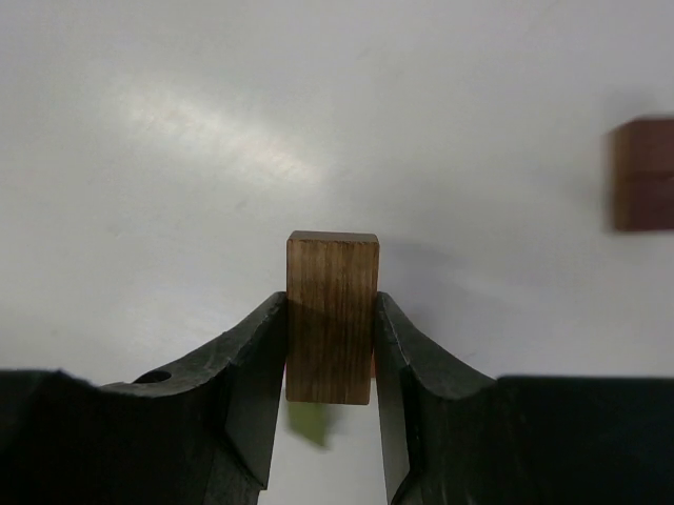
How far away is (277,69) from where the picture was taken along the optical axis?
9.14 inches

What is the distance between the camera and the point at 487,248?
0.247 m

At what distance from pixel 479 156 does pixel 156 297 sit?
0.210 metres

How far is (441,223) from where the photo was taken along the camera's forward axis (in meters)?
0.245

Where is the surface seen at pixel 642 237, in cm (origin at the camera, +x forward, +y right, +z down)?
(24.7, 17.9, -0.7)

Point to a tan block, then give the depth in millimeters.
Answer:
(333, 276), 137 millimeters

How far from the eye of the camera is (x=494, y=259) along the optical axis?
0.814 ft

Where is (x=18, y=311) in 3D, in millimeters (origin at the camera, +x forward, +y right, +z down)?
(250, -201, 38)

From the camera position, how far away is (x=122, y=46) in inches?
9.04

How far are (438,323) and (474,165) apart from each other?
9.7cm

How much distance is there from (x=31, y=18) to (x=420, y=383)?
288 mm

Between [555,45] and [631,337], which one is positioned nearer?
[555,45]

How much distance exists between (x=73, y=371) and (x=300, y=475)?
0.518 ft

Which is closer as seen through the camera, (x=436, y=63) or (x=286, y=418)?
(x=436, y=63)

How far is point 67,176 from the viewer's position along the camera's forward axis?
9.41 inches

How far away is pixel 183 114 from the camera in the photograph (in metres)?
0.235

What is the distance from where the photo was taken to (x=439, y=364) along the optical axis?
0.272 ft

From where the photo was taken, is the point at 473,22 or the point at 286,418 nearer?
the point at 473,22
